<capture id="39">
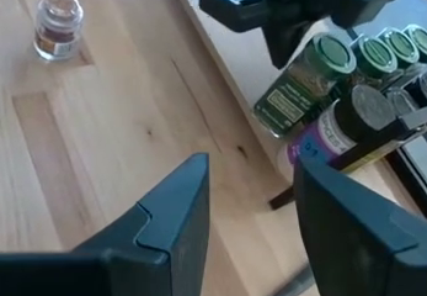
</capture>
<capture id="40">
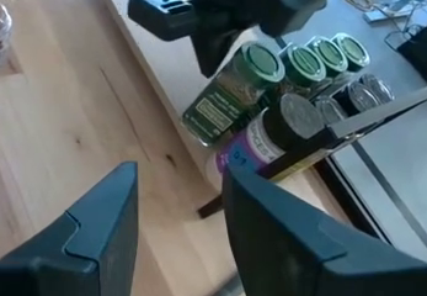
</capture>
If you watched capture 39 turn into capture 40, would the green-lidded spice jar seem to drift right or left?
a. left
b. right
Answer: a
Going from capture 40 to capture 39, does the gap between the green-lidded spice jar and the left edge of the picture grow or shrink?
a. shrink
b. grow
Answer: b
